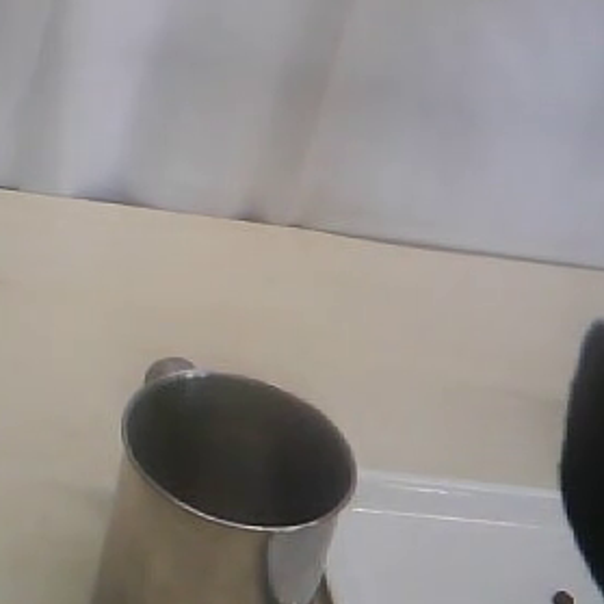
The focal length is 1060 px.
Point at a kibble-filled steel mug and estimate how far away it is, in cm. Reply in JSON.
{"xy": [239, 477], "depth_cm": 40.8}
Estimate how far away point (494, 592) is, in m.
0.437
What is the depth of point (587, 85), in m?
0.714
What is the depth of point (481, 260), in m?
0.751
